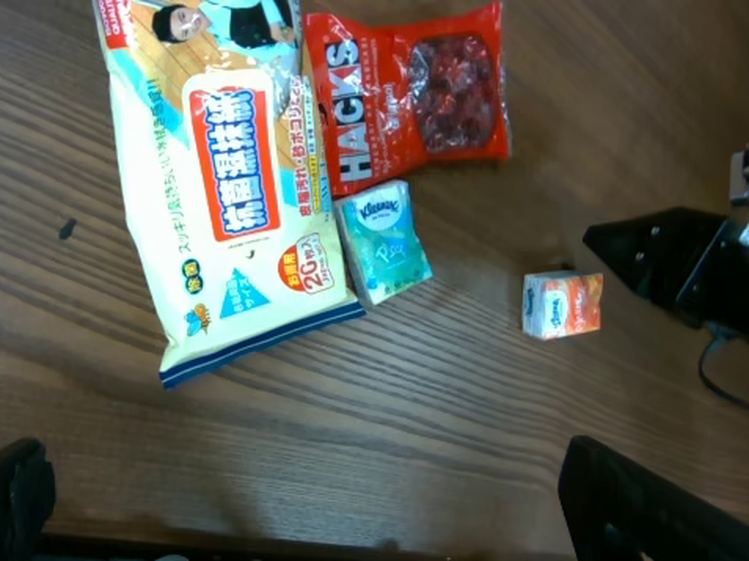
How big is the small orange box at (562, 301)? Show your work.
Physical size ≈ 5.8 cm
Opposite edges: (562, 271), (562, 337)
Apparent size = 337 - 271 = 66 px
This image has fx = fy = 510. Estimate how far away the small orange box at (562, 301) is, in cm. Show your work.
Distance from the camera = focal length * physical size / apparent size = 510 * 5.8 / 66 = 44.8 cm
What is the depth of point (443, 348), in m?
0.408
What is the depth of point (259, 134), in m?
0.287
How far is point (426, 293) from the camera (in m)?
0.395
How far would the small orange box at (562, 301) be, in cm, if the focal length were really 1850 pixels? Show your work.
Distance from the camera = focal length * physical size / apparent size = 1850 * 5.8 / 66 = 162.6 cm
